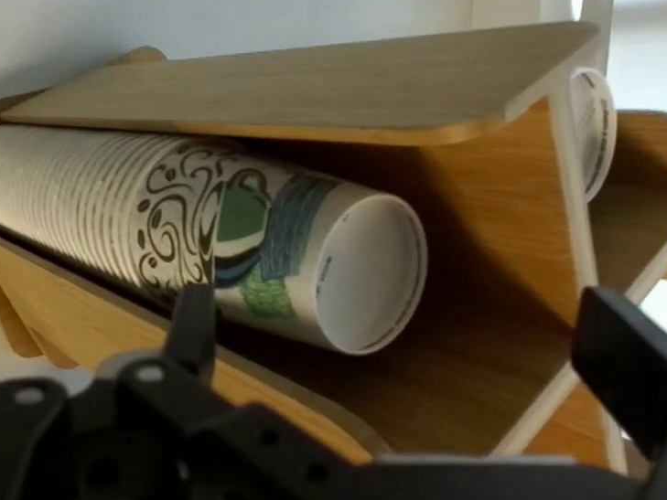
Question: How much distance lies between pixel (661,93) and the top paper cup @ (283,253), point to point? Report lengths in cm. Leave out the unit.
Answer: 79.0

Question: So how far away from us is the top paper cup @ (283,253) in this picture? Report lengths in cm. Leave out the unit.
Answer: 23.3

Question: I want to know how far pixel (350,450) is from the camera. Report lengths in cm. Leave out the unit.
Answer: 20.1

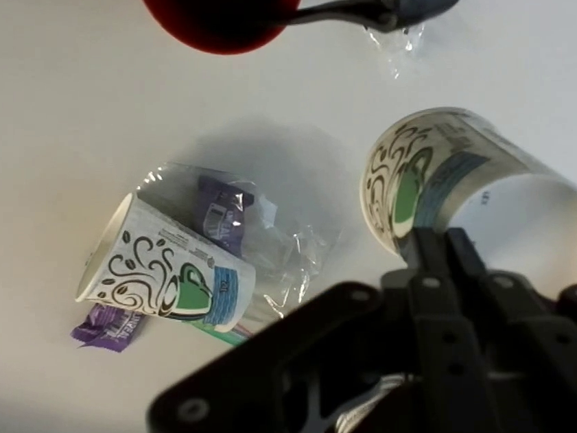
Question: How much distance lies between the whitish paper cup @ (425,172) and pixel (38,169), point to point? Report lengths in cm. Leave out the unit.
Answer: 33.8

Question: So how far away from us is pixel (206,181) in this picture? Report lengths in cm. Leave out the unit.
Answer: 42.6

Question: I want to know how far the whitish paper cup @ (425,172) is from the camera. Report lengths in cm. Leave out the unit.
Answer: 18.2

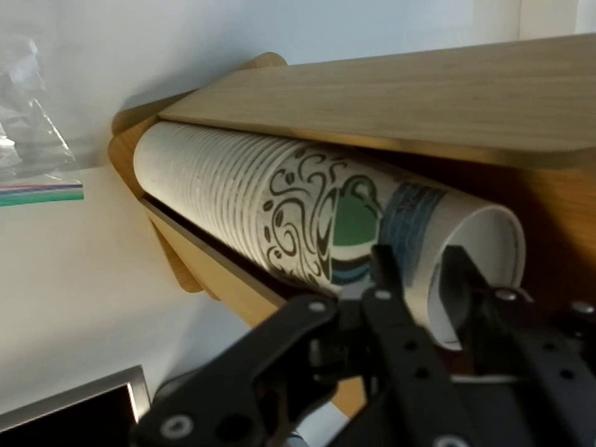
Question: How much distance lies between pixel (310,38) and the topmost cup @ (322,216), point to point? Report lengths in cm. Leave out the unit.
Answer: 43.6

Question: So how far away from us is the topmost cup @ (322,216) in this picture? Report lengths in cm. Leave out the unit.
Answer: 20.1

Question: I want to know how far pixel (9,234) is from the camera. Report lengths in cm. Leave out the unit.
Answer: 45.5

